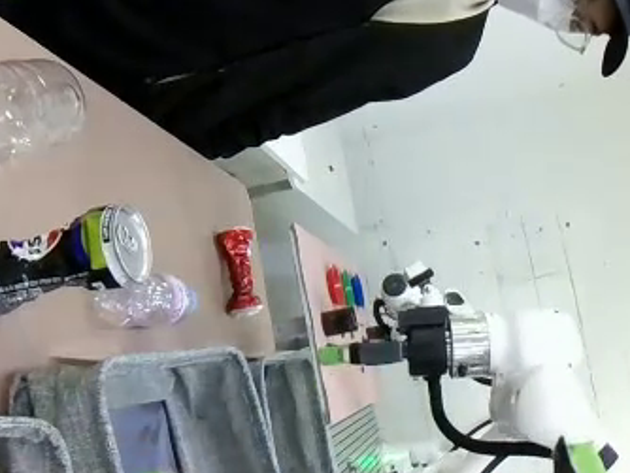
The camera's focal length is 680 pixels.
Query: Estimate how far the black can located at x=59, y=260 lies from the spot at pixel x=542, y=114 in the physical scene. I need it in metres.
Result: 3.43 m
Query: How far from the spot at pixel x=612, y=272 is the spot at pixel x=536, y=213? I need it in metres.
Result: 0.50 m
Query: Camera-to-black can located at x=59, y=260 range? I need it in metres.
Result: 0.43 m
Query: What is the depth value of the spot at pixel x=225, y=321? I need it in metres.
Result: 0.93 m
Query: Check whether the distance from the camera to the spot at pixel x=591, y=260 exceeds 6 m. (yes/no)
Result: no
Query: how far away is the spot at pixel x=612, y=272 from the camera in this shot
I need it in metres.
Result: 3.33 m
